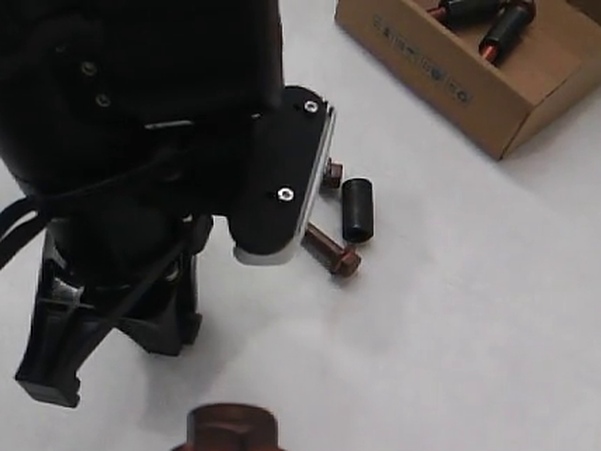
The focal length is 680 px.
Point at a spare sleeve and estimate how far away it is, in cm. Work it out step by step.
Position in the image: (358, 210)
Opposite edges: (358, 179), (358, 243)
Size in the image = 243 - 179 = 64 px
Real size ≈ 3.8 cm
Depth = focal length · real size / size in the image = 680 · 3.8 / 64 = 40.4 cm
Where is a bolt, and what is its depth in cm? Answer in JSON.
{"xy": [230, 440], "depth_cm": 10.5}
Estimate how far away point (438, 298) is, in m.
0.39
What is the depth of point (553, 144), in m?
0.43
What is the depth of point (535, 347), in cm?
37.7
